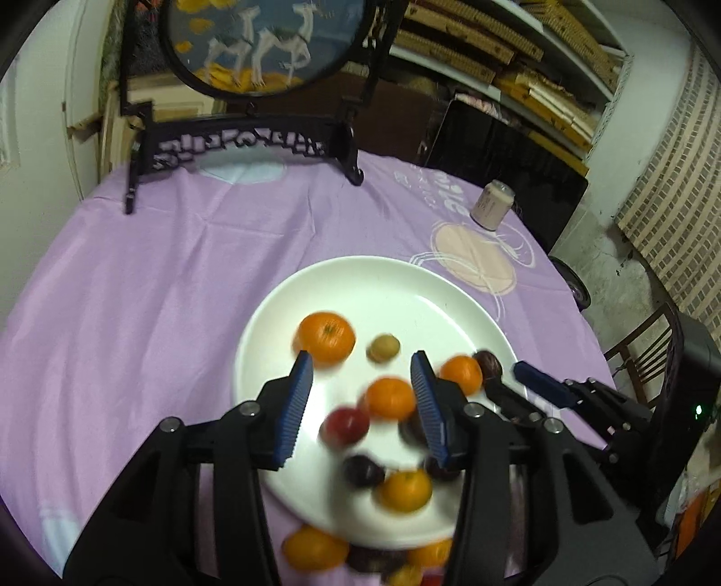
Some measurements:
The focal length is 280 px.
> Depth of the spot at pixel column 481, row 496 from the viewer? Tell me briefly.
Somewhere near 4 centimetres.
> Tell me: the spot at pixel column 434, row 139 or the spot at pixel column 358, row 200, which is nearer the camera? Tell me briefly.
The spot at pixel column 358, row 200.
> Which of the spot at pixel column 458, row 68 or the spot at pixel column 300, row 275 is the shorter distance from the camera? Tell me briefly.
Looks like the spot at pixel column 300, row 275.
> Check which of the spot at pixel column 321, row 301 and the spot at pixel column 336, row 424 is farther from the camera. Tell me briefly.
That would be the spot at pixel column 321, row 301.
